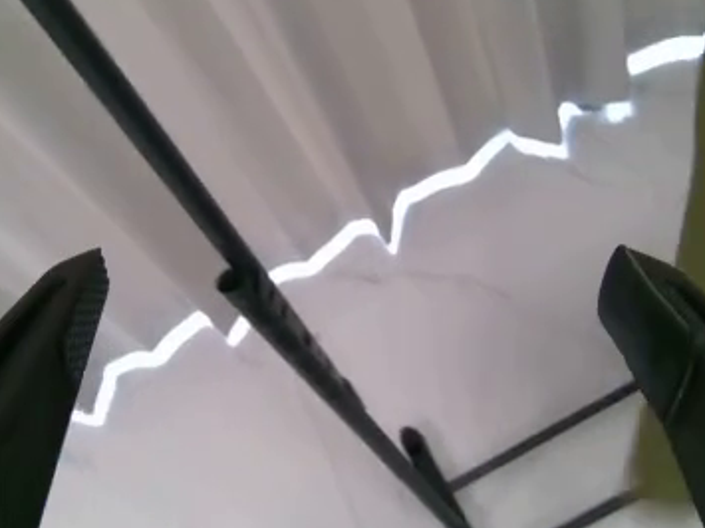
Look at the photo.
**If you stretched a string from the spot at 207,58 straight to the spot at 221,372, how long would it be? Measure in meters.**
0.66 m

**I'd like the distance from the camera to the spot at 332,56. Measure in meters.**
1.20 m

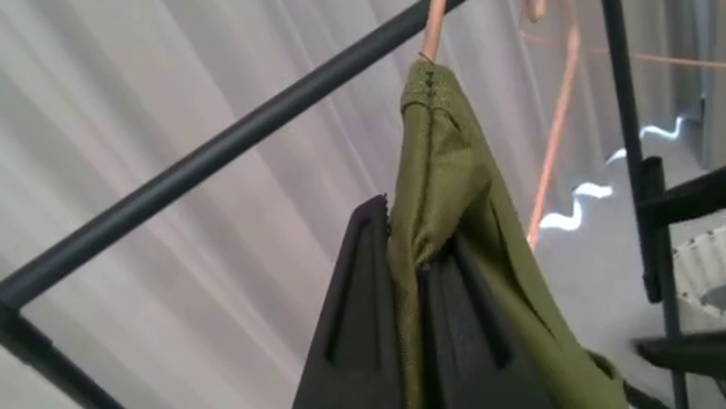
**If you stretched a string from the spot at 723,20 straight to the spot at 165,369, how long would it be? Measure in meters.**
1.80 m

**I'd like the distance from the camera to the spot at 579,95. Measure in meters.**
1.64 m

